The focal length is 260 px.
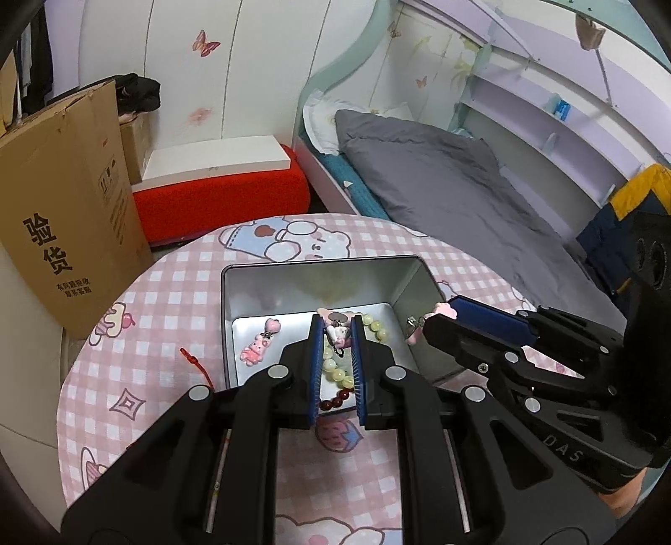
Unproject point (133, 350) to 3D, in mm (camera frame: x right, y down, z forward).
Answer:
(-159, 71, 146)

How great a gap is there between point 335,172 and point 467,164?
0.73 metres

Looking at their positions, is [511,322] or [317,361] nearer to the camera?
[317,361]

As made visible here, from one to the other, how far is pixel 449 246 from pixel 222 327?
0.994ft

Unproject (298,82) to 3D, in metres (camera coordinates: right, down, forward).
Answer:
(-0.192, -0.857, 1.044)

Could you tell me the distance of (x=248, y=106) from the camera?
3.398ft

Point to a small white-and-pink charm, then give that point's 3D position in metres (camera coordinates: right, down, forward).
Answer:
[337,333], at (0.000, 0.037, 0.124)

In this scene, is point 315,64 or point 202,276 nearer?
point 202,276

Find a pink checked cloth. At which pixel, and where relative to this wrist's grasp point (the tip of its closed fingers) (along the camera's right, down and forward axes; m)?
(167, 302), offset (-0.143, 0.002, 0.053)

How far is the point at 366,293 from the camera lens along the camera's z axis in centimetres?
21.2

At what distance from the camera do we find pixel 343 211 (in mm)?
945

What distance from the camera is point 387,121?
1103 millimetres

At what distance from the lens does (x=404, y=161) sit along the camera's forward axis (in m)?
0.98

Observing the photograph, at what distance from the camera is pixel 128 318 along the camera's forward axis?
0.16m

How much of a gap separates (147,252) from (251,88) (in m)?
0.86

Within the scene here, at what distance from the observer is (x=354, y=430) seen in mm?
154

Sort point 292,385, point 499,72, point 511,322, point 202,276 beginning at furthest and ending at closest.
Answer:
point 499,72
point 202,276
point 511,322
point 292,385

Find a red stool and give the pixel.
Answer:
(218, 201)

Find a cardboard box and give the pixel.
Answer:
[63,209]

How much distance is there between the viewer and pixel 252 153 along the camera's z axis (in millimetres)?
1027

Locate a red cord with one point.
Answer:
(197, 364)

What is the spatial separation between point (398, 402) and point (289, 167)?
110.0 cm

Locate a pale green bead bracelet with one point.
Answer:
(377, 327)
